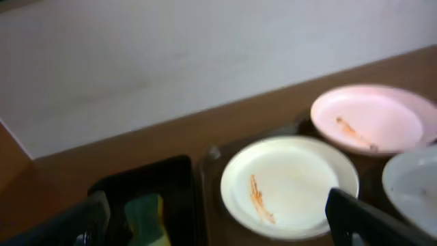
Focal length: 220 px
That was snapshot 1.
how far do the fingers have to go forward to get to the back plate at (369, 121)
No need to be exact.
11 inches
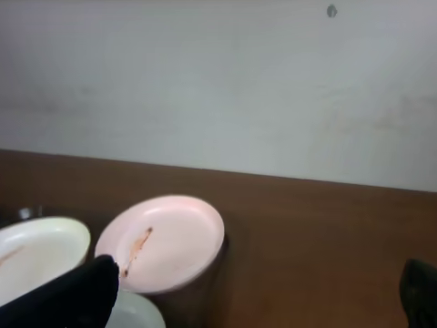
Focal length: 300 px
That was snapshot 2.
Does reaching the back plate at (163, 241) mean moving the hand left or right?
left
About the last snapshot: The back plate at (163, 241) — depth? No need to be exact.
18 inches
